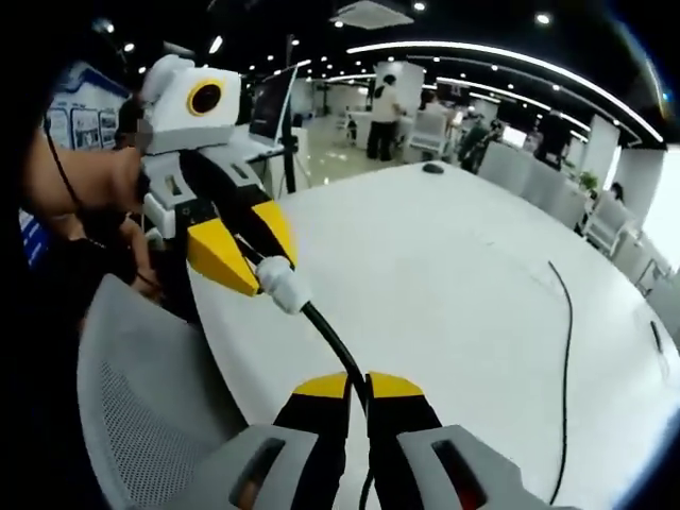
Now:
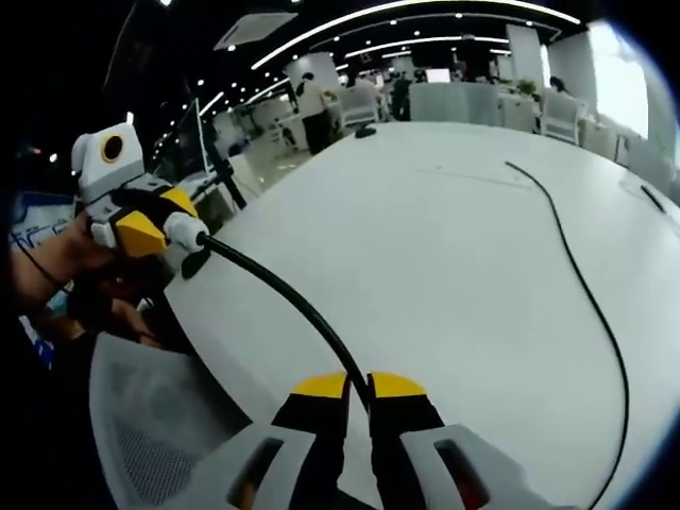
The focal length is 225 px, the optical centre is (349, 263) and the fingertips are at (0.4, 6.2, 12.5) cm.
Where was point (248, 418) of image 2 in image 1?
[244, 417]
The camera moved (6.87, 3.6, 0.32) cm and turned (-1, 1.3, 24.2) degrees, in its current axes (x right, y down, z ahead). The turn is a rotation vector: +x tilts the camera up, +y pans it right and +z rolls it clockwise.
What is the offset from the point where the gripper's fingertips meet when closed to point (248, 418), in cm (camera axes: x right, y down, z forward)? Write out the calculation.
In image 1: (244, 417)
Lens distortion: too large to triangulate
Estimated depth ≈ 20.1 cm
Right of the camera ≈ -12.1 cm
Down from the camera ≈ 18.4 cm
Offset = (right, down, depth) - fingertips = (-12.1, 18.4, 20.1) - (0.4, 6.2, 12.5) = (-12.5, 12.2, 7.6) cm
Between the fingers? no
